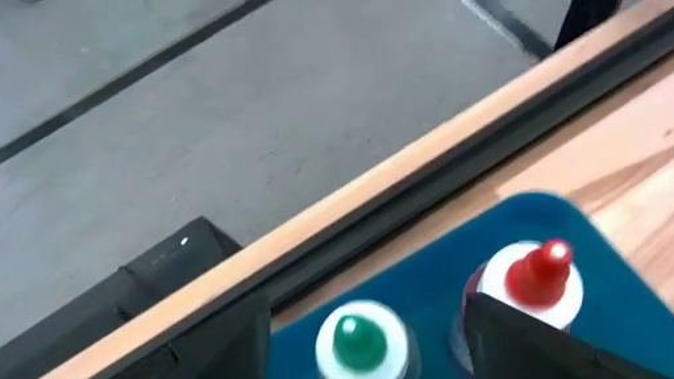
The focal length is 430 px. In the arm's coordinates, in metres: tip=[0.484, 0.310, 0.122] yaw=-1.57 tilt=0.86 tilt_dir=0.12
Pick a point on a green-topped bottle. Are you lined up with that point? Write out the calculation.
Green-topped bottle: at (361, 345)
Going straight down, the gripper lands at: (372, 320)
Gap right in the image ≈ -0.003 m
Gap up in the image ≈ -0.007 m
Image right, in the arm's axes = (cos(yaw), sin(yaw)) = (cos(-1.57), sin(-1.57)) = (0.001, -1.000)
Image up, in the arm's axes = (-sin(yaw), cos(yaw)) = (1.000, 0.001)
Move = gap right × image right + gap up × image up = -0.003 × (0.001, -1.000) + (-0.007) × (1.000, 0.001) = (-0.007, 0.003) m
New position = tip + move = (0.484, 0.310) + (-0.007, 0.003) = (0.477, 0.313) m
Length of the move = √((-0.007)² + 0.003²) = 0.008 m
Lined up (within 0.02 m)? 0.008 < 0.02, so yes
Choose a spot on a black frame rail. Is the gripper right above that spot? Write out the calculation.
Black frame rail: at (433, 184)
Going straight down, the gripper lands at: (372, 320)
Gap right in the image ≈ 0.032 m
Gap up in the image ≈ 0.099 m
Image right, in the arm's axes = (cos(yaw), sin(yaw)) = (cos(-1.57), sin(-1.57)) = (0.001, -1.000)
Image up, in the arm's axes = (-sin(yaw), cos(yaw)) = (1.000, 0.001)
Move = gap right × image right + gap up × image up = 0.032 × (0.001, -1.000) + 0.099 × (1.000, 0.001) = (0.099, -0.032) m
New position = tip + move = (0.484, 0.310) + (0.099, -0.032) = (0.583, 0.278) m
Length of the move = √(0.099² + (-0.032)²) = 0.104 m
Lined up (within 0.02 m)? 0.104 ≥ 0.02, so no
